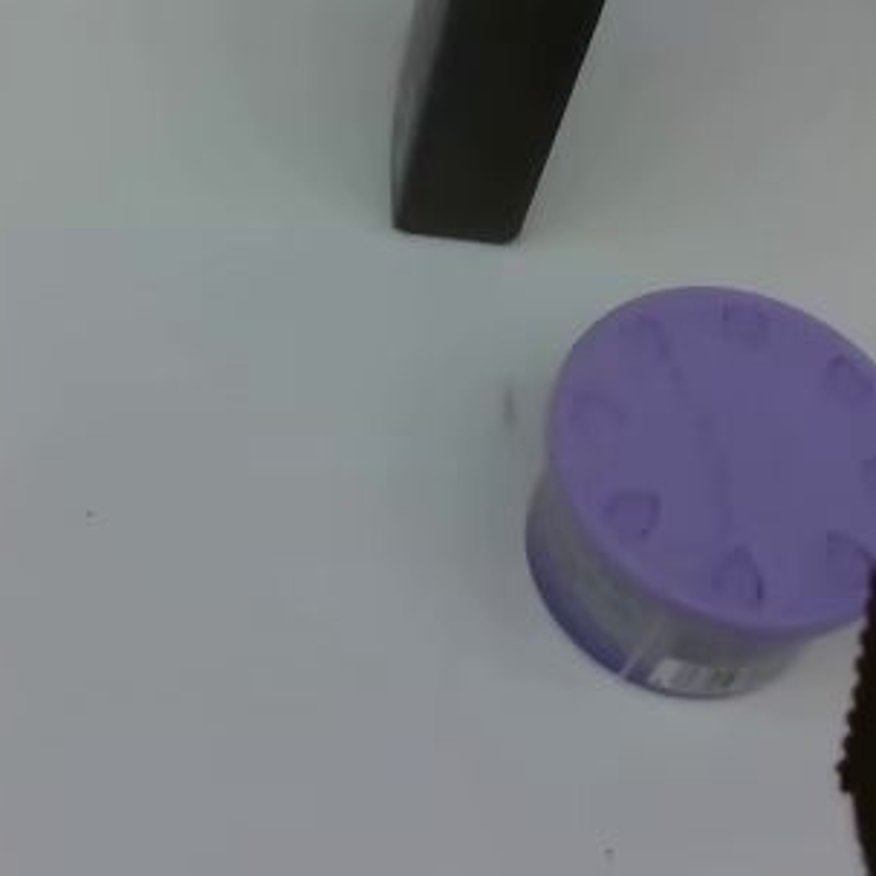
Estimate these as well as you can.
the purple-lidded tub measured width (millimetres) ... 85
